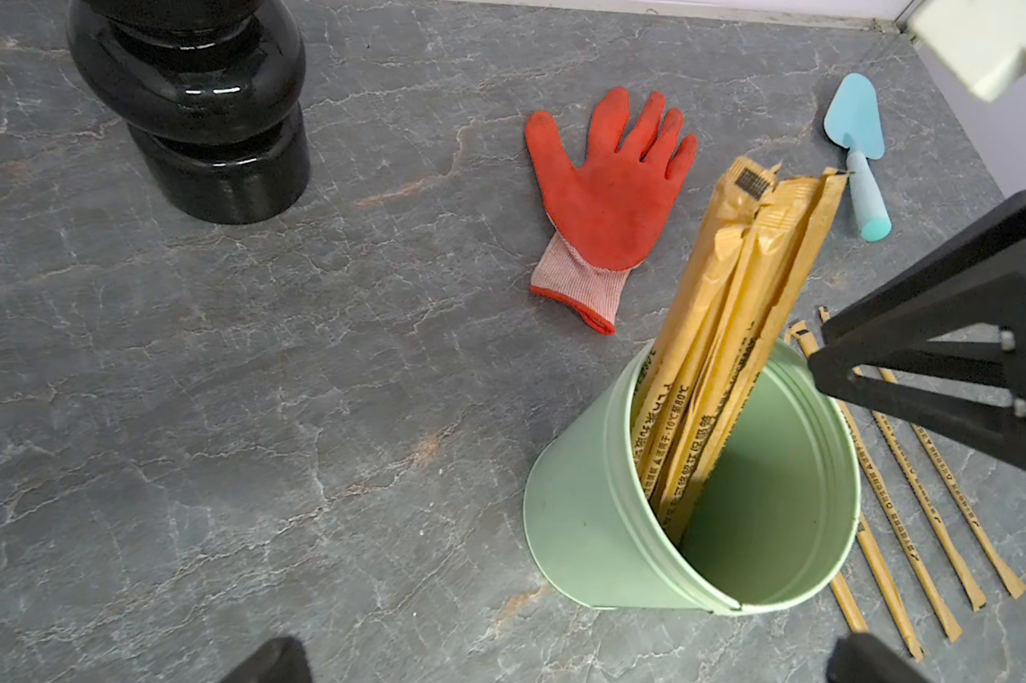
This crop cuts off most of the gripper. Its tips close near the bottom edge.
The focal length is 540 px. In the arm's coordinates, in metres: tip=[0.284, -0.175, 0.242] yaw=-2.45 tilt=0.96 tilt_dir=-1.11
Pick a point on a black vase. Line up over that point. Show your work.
Black vase: pixel (189, 95)
Where the gripper would land: (431, 650)
Gap right in the image ≈ -0.146 m
Gap up in the image ≈ 0.228 m
Image right, in the arm's axes = (cos(yaw), sin(yaw)) = (cos(-2.45), sin(-2.45)) = (-0.770, -0.638)
Image up, in the arm's axes = (-sin(yaw), cos(yaw)) = (0.638, -0.770)
Move = gap right × image right + gap up × image up = -0.146 × (-0.770, -0.638) + 0.228 × (0.638, -0.770) = (0.258, -0.082) m
New position = tip + move = (0.284, -0.175) + (0.258, -0.082) = (0.542, -0.257) m
Length of the move = √(0.258² + (-0.082)²) = 0.271 m
Lined up already (within 0.02 m)? 0.271 ≥ 0.02, so no
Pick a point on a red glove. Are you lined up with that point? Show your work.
Red glove: pixel (607, 193)
Where the gripper would land: (431, 650)
Gap right in the image ≈ 0.107 m
Gap up in the image ≈ 0.301 m
Image right, in the arm's axes = (cos(yaw), sin(yaw)) = (cos(-2.45), sin(-2.45)) = (-0.770, -0.638)
Image up, in the arm's axes = (-sin(yaw), cos(yaw)) = (0.638, -0.770)
Move = gap right × image right + gap up × image up = 0.107 × (-0.770, -0.638) + 0.301 × (0.638, -0.770) = (0.110, -0.300) m
New position = tip + move = (0.284, -0.175) + (0.110, -0.300) = (0.394, -0.475) m
Length of the move = √(0.110² + (-0.300)²) = 0.320 m
Lined up (within 0.02 m)? 0.320 ≥ 0.02, so no
